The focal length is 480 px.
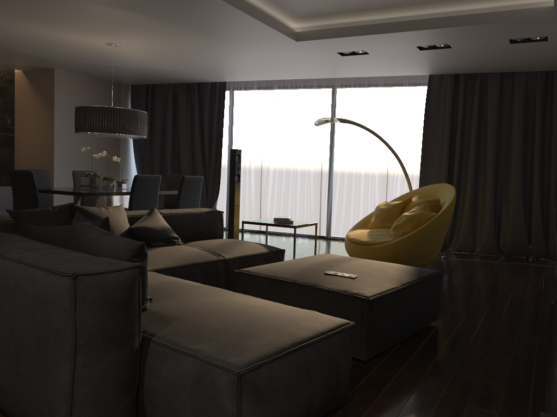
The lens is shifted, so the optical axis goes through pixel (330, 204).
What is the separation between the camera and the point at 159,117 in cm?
854

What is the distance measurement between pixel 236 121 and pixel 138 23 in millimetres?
3522

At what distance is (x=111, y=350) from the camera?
5.52ft

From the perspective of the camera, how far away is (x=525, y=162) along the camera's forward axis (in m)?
6.51

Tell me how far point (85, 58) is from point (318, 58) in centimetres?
324

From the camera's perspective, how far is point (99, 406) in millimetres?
1664

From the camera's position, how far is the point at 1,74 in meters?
7.53

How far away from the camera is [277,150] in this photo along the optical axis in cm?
804

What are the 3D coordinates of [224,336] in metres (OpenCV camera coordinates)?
(-0.41, 0.51, 1.83)

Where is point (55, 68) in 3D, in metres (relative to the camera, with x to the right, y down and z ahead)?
(-4.19, -2.07, 7.28)

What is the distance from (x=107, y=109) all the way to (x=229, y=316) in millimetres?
4259

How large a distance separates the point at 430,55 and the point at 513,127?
169cm

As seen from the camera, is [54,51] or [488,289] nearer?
[488,289]

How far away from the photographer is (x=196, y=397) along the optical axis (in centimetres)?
167

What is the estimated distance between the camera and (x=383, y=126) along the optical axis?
7.44 m

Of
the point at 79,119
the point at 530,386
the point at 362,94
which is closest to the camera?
the point at 530,386

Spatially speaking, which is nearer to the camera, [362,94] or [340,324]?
[340,324]

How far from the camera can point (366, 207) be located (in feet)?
24.8

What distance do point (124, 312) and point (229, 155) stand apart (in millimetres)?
6852

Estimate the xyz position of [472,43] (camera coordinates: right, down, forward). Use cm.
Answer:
(150, -170, 506)

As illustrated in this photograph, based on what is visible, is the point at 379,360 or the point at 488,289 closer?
the point at 379,360

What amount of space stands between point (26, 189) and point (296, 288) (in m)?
3.54

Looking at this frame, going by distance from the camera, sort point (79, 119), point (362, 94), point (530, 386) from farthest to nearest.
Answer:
point (362, 94)
point (79, 119)
point (530, 386)
